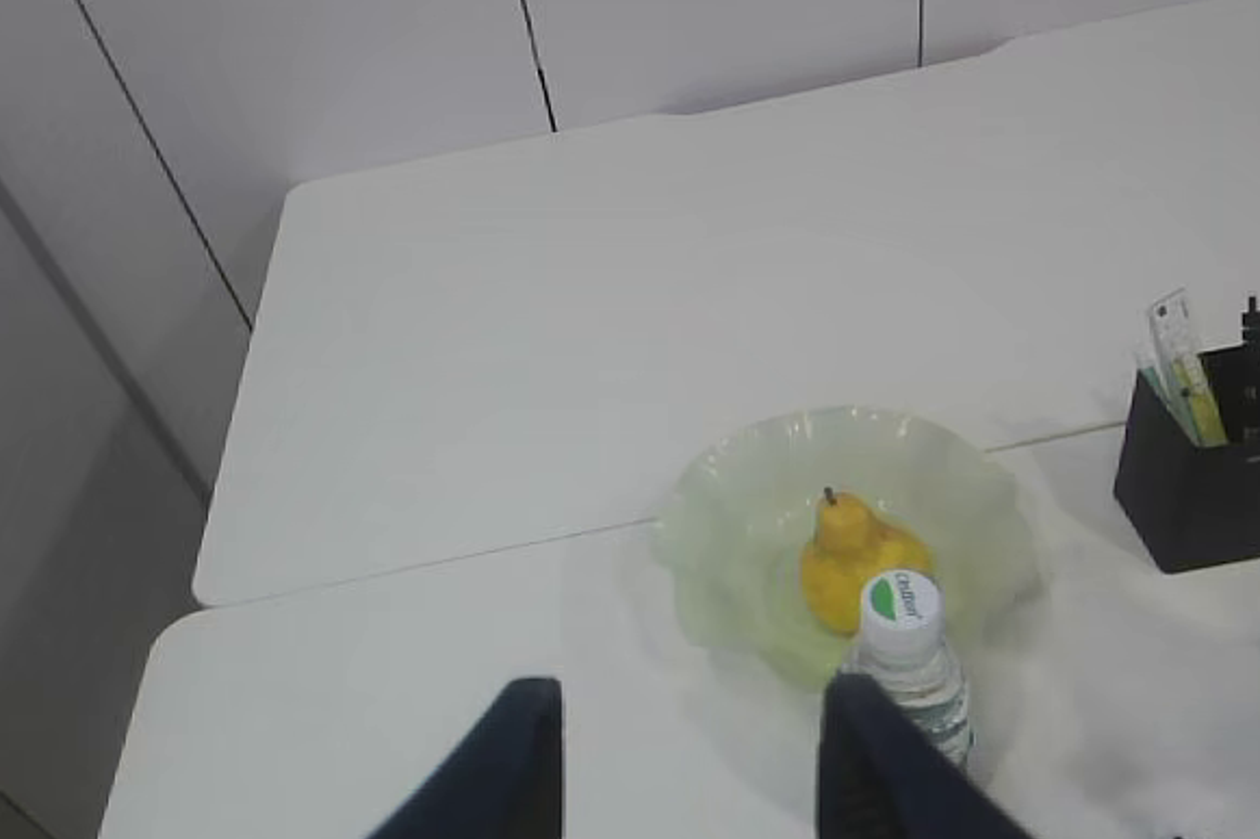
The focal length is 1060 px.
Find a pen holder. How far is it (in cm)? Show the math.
Position in the image: (1204, 506)
Endpoints: (1199, 567), (1243, 346)
Size in pixels = √((1243 − 1199)² + (567 − 346)²) = 225 px
Physical size ≈ 12.8 cm
Distance from the camera = focal length × physical size ÷ size in pixels = 1060 × 12.8 ÷ 225 = 60.3 cm
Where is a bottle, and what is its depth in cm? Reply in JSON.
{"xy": [901, 649], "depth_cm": 41.8}
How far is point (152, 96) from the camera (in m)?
1.076
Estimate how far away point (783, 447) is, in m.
0.695
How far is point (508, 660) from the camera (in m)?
0.653
